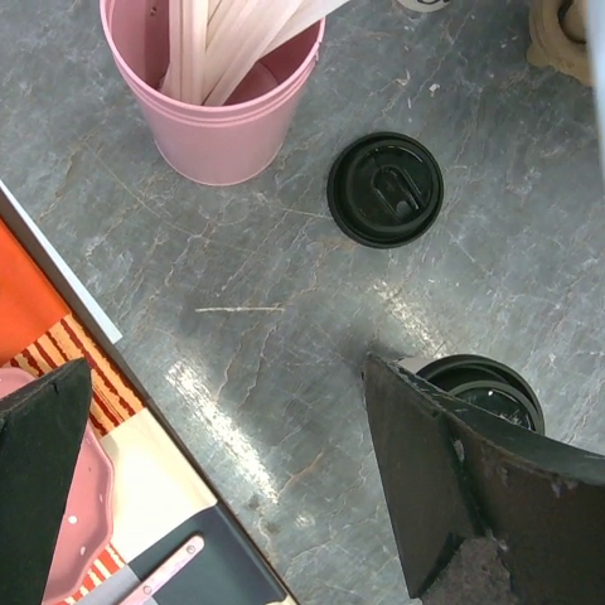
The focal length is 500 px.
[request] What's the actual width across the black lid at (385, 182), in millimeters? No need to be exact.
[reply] Somewhere near 85 millimeters.
